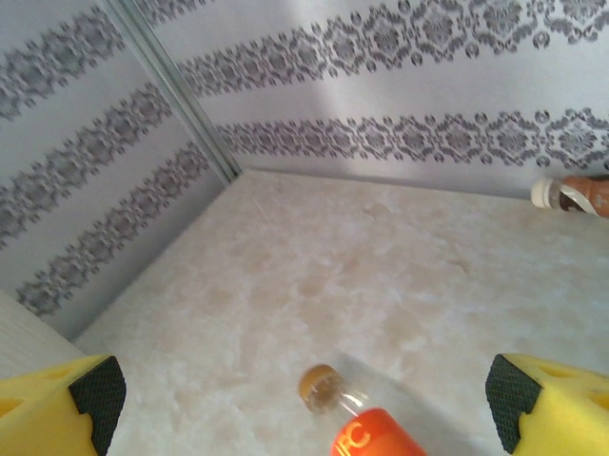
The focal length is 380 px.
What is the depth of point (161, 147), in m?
0.726
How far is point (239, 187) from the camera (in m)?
0.756
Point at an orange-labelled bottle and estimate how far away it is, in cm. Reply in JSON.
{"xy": [366, 431], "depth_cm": 27.0}
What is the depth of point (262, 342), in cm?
44.7
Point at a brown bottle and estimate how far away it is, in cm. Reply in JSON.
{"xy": [572, 194], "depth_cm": 37.0}
